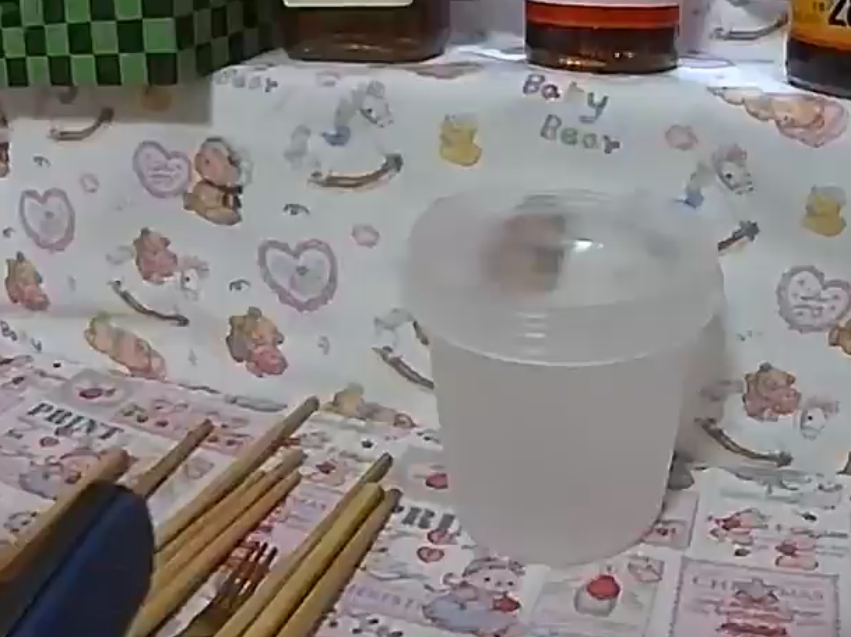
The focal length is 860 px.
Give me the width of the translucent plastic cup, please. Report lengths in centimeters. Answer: 7.5 cm
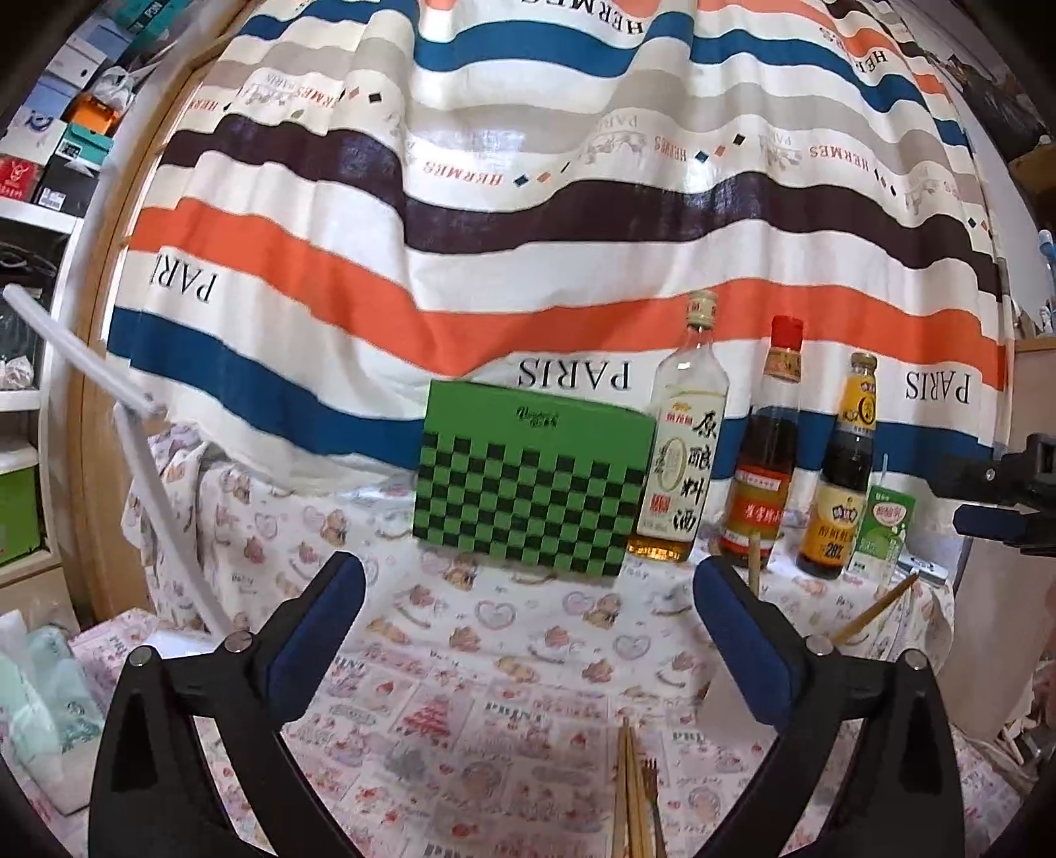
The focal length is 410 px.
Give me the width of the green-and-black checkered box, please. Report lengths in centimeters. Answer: 17.1 cm
